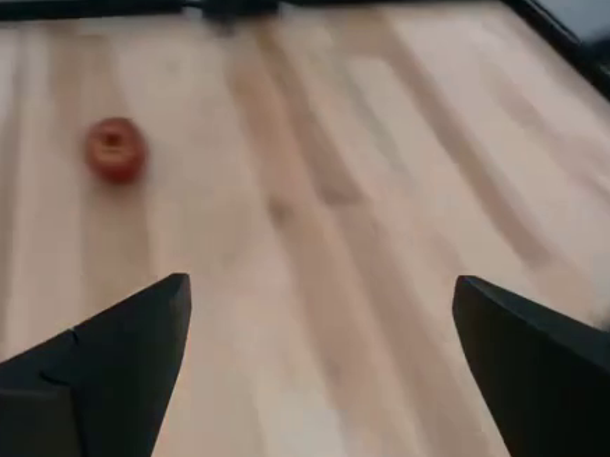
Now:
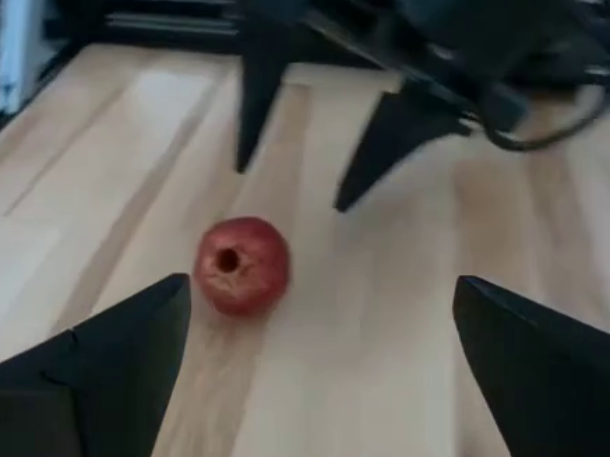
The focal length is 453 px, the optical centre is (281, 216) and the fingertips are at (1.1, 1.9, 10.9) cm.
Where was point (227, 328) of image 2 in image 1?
[118, 193]
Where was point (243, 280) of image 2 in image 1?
[126, 151]
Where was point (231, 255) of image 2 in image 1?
[114, 137]
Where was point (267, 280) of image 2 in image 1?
[136, 151]
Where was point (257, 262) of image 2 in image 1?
[129, 140]
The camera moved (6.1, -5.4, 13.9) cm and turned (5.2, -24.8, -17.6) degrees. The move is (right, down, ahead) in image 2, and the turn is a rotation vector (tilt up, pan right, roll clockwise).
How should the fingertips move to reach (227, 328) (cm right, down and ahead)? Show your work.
Same point in image 1: (118, 193)
Lens distortion: small
Corrected for the turn = (118, 193) rotated by (-5.2, 24.8, 17.6) degrees = (326, 218)
Disparity in y = 218 - 328 = -110 px
Pixels from centre = 218 - 216 = 2 px
Depth = (focal length * move down - pixels from centre * move ahead) / disparity = (453 * (-5.4) - 2 * 13.9) / (-110) = (-2446.2 - 27.8) / (-110) = -2474 / (-110) = 22.5 cm
Right of the camera = (x - centre x) * depth / focal length = (227 - 281) * 22.5 / 453 = -2.7 cm
Down from the camera = (y - centre y) * depth / focal length = (328 - 216) * 22.5 / 453 = 5.6 cm
From the fingertips = (right, down, depth) - fingertips = (-2.7, 5.6, 22.5) - (1.1, 1.9, 10.9) = (-3.8, 3.7, 11.6) cm
Is that point where the fingertips would close? no
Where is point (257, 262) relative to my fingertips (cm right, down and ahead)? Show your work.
Same point in image 1: (129, 140)
Lens distortion: small
Corrected for the turn = (129, 140) rotated by (-5.2, 24.8, 17.6) degrees = (351, 173)
Disparity in x = 351 - 257 = 94 px
Pixels from centre = 351 - 281 = 70 px
Depth = (focal length * move right - pixels from centre * move ahead) / disparity = (453 * 6.1 - 70 * 13.9) / 94 = (2763.3 - 973) / 94 = 1790.3 / 94 = 19.0 cm
Right of the camera = (x - centre x) * depth / focal length = (257 - 281) * 19.0 / 453 = -1.0 cm
Down from the camera = (y - centre y) * depth / focal length = (262 - 216) * 19.0 / 453 = 1.9 cm
From the fingertips = (right, down, depth) - fingertips = (-1.0, 1.9, 19.0) - (1.1, 1.9, 10.9) = (-2.1, 0.0, 8.1) cm
Is that point where the fingertips would close? no
